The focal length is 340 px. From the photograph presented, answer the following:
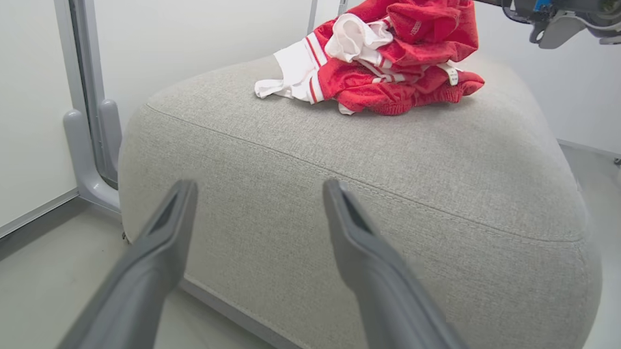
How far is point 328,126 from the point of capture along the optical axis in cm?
36.1

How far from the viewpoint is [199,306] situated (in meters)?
0.543

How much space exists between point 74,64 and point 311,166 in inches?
20.42

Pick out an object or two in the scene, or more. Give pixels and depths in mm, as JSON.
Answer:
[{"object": "grey seat", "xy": [380, 169], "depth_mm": 320}]

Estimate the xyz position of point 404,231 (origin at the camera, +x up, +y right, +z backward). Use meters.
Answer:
(-0.049, 0.080, -0.297)

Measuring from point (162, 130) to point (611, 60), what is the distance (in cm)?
141.6

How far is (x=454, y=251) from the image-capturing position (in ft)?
0.939

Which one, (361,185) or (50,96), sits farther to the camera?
(50,96)

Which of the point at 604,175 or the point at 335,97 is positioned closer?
the point at 335,97

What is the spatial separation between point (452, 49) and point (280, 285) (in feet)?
1.052

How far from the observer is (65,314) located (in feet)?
1.594

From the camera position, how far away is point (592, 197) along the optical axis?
107.5 cm

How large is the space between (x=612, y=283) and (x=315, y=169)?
800mm

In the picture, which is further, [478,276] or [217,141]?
[217,141]

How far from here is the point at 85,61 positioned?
57.1 centimetres

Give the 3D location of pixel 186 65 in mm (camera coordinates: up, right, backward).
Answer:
(283, -319, -826)

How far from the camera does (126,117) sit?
2.303 feet

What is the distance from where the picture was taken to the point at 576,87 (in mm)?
1215
